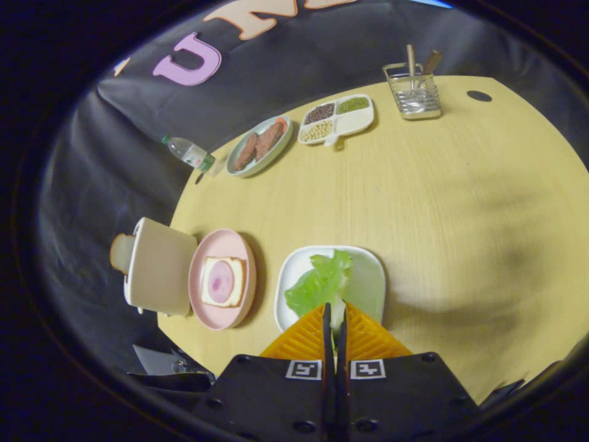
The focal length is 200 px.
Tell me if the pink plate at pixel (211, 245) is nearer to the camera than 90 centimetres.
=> Yep.
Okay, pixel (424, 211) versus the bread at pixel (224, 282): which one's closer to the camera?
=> pixel (424, 211)
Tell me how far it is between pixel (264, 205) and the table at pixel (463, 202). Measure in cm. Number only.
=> 33.8
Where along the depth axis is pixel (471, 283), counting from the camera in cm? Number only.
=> 14.4
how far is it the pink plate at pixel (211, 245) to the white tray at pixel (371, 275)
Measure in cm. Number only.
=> 34.3
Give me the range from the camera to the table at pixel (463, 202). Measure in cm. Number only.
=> 18.4
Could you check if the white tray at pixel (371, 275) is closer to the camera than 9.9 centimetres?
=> Nope.
